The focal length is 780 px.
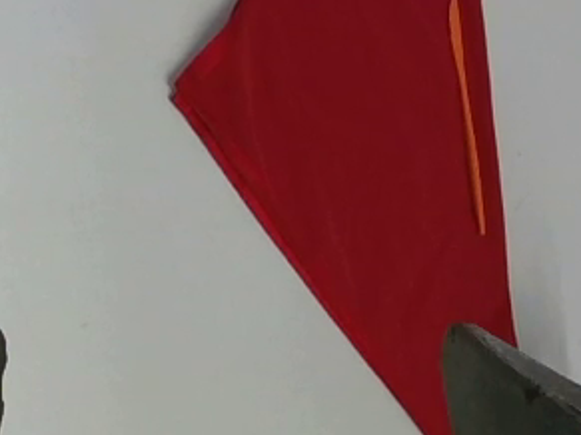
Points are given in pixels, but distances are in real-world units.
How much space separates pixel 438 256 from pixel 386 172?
80mm

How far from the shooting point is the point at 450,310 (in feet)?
1.874

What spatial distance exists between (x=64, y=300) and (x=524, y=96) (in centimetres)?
48.5

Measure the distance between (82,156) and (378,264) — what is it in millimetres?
225

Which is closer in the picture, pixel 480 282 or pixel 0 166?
pixel 0 166

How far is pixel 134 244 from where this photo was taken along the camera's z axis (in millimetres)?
376

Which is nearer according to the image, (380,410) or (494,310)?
(380,410)

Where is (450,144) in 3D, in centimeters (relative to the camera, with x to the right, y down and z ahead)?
(11.7, -5.3, 59.2)

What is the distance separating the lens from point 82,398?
34.5cm

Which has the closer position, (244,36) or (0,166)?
(0,166)

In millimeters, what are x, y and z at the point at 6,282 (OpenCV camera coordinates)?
(-121, 28, 324)

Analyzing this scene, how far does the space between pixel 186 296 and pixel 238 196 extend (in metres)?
0.067

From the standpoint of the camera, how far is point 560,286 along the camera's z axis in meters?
0.709

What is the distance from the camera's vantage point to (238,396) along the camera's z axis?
16.32 inches

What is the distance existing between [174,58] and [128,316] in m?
0.138

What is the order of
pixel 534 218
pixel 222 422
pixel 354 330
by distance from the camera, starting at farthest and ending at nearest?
1. pixel 534 218
2. pixel 354 330
3. pixel 222 422

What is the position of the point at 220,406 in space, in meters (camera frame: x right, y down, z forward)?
(-0.037, 0.099, 0.404)

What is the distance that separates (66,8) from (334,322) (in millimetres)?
239

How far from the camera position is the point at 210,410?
1.309 feet

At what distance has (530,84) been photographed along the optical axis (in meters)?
0.708

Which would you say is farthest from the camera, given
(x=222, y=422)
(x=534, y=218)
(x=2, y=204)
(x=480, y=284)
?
(x=534, y=218)

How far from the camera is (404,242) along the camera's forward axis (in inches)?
21.13

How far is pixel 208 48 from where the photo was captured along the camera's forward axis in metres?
0.421
